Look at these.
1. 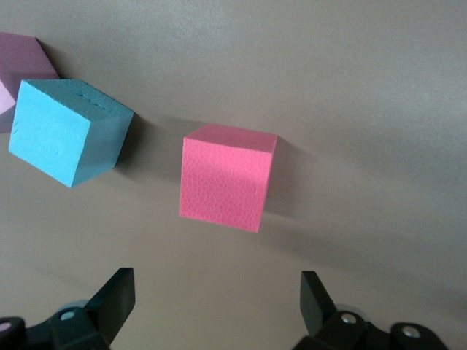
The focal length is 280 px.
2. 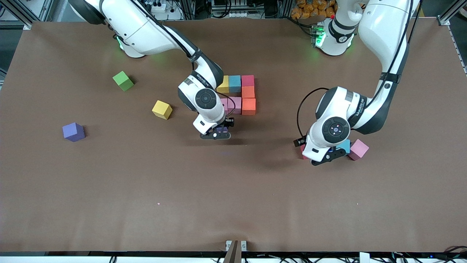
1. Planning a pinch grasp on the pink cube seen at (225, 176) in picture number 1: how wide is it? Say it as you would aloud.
Sixty-one millimetres
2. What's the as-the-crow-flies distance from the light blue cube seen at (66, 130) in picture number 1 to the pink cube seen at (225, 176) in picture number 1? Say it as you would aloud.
One hundred twenty-two millimetres
